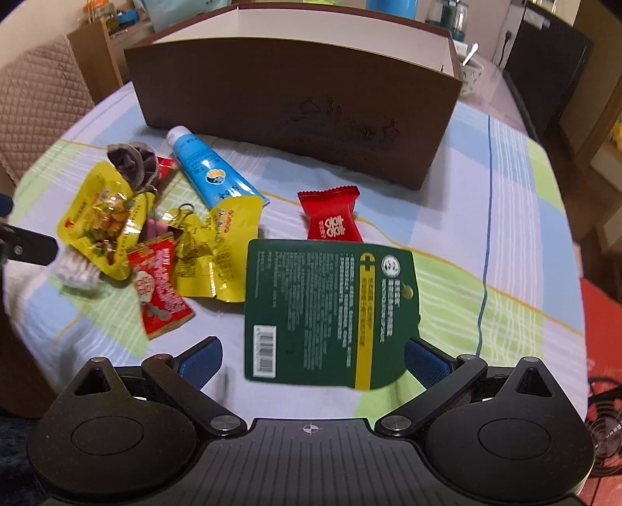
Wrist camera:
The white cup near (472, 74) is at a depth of 33.5 cm.
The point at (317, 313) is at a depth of 17.1 cm.
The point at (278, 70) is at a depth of 19.5 cm.
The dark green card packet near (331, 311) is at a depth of 17.2 cm.
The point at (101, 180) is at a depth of 19.6 cm.
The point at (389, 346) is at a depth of 17.3 cm.
